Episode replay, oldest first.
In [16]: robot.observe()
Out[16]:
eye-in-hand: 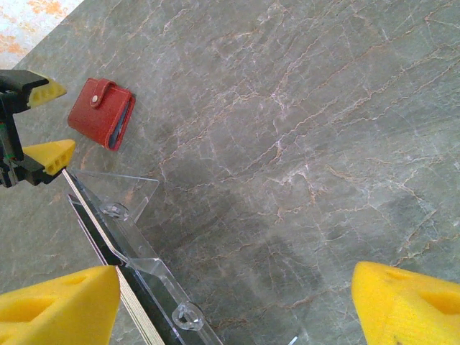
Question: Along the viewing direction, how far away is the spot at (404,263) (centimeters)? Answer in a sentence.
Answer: The camera's distance to the spot at (404,263) comes out to 18.3 centimeters.

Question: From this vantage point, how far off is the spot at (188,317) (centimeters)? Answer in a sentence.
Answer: In camera coordinates, the spot at (188,317) has a depth of 16.2 centimeters.

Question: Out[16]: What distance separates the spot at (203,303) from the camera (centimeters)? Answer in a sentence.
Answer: Along the camera's viewing axis, the spot at (203,303) is 26.0 centimeters out.

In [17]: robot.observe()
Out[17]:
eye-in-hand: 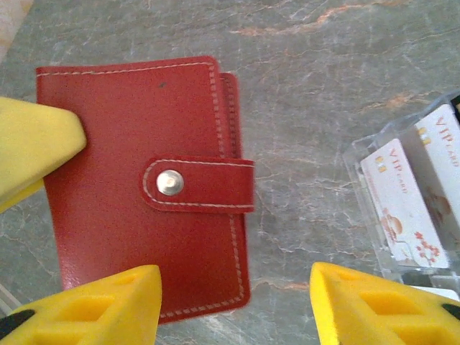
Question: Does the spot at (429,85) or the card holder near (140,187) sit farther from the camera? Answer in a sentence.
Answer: Depth comparison of the spot at (429,85) and the card holder near (140,187): the farther is the spot at (429,85).

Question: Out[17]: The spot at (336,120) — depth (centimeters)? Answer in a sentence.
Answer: The picture puts the spot at (336,120) at a depth of 25.5 centimeters.

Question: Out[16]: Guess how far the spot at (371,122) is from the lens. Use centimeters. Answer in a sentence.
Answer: Seen from the camera, the spot at (371,122) lies at a depth of 20.4 centimeters.

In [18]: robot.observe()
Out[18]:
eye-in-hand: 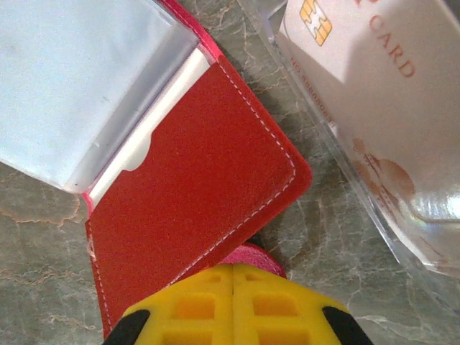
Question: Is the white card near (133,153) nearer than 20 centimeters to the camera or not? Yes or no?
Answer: Yes

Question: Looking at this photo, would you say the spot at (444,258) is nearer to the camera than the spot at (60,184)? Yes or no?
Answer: Yes

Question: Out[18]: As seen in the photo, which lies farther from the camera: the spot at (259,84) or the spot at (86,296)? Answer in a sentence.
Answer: Of the spot at (259,84) and the spot at (86,296), the more distant from the viewpoint is the spot at (86,296).

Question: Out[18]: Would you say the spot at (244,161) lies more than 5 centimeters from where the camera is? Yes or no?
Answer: Yes

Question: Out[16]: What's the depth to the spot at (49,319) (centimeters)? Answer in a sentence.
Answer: The spot at (49,319) is at a depth of 6.2 centimeters.

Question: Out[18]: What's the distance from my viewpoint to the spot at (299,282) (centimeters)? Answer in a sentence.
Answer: Measured from the camera, the spot at (299,282) is 10.8 centimeters away.

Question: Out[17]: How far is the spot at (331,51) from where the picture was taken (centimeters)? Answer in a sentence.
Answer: The distance from the camera to the spot at (331,51) is 27.0 centimeters.

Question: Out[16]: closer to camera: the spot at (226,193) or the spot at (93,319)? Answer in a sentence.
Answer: Comparing how far the spot at (226,193) and the spot at (93,319) are from the camera, the nearer is the spot at (93,319).

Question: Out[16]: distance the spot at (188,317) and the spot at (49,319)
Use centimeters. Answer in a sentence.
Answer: Taking depth into account, the spot at (188,317) and the spot at (49,319) are 11.4 centimeters apart.

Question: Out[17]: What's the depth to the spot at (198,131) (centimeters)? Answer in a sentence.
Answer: The camera is separated from the spot at (198,131) by 10.8 centimeters.

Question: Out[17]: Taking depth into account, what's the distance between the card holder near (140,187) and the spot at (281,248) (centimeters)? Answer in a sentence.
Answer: From the card holder near (140,187) to the spot at (281,248) it is 17.4 centimeters.

